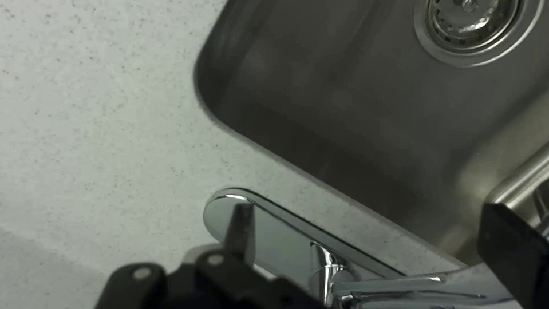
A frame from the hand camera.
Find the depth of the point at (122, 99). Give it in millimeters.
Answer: 310 millimeters.
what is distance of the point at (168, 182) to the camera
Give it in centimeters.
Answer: 35 centimeters.
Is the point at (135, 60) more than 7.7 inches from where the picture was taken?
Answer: Yes.
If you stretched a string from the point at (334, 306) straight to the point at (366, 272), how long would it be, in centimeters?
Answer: 5 centimeters.
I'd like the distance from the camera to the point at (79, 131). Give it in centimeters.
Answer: 33 centimeters.
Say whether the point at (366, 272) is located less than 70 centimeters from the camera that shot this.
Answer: Yes.
